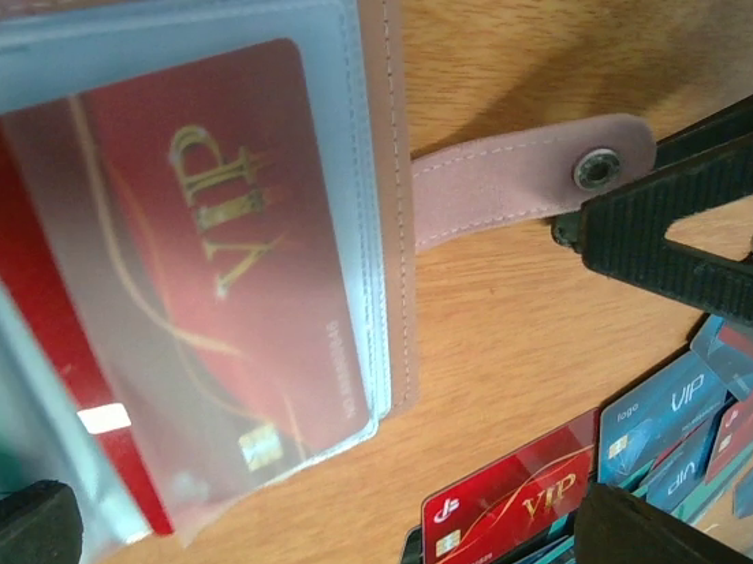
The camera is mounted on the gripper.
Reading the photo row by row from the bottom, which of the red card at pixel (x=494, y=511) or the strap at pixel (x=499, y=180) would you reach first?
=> the red card
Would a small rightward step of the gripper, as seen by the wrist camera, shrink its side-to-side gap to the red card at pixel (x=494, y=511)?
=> yes
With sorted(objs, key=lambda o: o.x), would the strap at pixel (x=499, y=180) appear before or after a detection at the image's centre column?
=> after
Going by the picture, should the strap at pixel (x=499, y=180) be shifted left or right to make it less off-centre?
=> left
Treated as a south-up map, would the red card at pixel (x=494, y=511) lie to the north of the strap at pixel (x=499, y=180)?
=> yes
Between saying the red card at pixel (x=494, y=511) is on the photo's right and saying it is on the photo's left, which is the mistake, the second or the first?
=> the second
